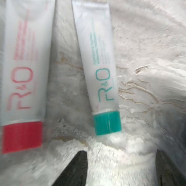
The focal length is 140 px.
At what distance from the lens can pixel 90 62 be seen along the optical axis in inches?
6.08

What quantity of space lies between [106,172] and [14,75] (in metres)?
0.12

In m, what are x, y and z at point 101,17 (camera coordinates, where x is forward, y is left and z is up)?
(0.177, -0.012, 0.093)

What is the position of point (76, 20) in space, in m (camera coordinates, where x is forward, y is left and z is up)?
(0.174, 0.019, 0.085)

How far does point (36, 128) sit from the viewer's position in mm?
129

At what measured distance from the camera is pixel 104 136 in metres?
0.16

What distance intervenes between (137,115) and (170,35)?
14.4 cm

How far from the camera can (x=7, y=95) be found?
130mm

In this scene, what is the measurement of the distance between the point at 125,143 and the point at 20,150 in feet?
0.33

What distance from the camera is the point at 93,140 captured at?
157mm

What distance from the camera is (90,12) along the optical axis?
17.9 cm

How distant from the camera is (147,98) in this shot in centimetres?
17.6

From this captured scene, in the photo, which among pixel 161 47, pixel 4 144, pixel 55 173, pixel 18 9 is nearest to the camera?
pixel 4 144

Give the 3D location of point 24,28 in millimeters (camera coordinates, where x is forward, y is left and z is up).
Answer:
(157, 68, 64)

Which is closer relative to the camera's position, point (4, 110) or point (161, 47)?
point (4, 110)

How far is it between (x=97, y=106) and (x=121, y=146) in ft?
0.19

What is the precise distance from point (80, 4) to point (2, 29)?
0.305 ft

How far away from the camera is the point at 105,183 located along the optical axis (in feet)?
0.49

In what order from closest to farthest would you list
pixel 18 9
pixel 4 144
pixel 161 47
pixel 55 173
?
pixel 4 144 < pixel 55 173 < pixel 18 9 < pixel 161 47

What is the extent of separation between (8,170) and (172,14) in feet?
0.98

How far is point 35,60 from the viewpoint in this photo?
14.4 cm

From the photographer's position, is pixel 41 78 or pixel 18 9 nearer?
pixel 41 78

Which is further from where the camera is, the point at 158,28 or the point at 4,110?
the point at 158,28
